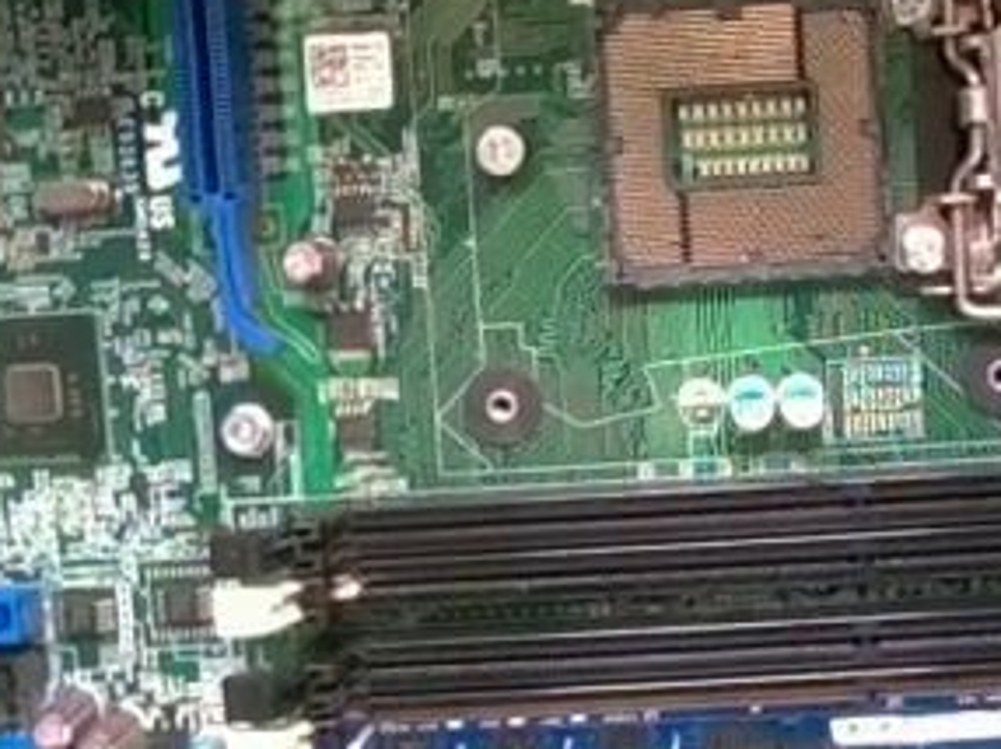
Q: Tell me the width of the bare socket at pixel 740,131 in the real world.
A: about 0.039 meters
Q: Compute the depth of the white clips at pixel 264,747 in camera coordinates.
A: about 0.195 meters
Q: How broad is the small white sticker at pixel 351,68?
A: about 0.014 meters
Q: Depth to the board at pixel 505,257, please.
A: about 0.207 meters
Q: depth of the small white sticker at pixel 351,68
A: about 0.205 meters
